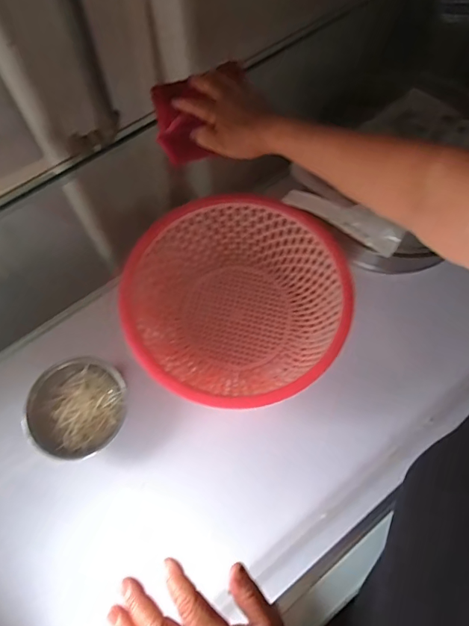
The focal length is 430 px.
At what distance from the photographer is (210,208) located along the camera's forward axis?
713mm

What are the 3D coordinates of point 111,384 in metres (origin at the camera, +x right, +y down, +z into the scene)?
(-0.201, 0.117, 0.708)

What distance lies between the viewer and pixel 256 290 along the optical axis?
770 millimetres

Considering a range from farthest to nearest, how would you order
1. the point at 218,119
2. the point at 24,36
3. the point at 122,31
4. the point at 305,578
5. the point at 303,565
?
the point at 122,31 → the point at 303,565 → the point at 218,119 → the point at 24,36 → the point at 305,578

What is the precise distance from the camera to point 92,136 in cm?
61.4

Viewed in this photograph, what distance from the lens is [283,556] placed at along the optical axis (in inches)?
24.75

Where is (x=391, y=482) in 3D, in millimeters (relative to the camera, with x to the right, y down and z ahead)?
(238, 257, 654)

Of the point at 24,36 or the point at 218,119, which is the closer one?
the point at 24,36

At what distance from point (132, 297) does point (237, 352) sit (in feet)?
0.644

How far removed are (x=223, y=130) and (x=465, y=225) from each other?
288 mm

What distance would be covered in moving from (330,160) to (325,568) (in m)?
0.385

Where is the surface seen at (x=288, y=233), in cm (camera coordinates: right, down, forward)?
(9.2, -13.5, 73.3)

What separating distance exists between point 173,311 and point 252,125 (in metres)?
0.345

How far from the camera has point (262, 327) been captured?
753mm

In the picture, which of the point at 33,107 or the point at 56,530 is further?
the point at 56,530

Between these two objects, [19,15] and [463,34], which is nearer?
[19,15]

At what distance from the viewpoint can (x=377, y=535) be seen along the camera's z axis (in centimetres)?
38.5

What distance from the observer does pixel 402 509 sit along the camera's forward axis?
0.401 meters

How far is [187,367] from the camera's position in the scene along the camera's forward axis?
71.2 centimetres

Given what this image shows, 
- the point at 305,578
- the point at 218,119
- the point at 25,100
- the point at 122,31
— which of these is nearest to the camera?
the point at 305,578

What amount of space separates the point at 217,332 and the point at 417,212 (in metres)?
0.417

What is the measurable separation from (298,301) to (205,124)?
1.126ft

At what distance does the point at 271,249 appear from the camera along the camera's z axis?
0.773 m
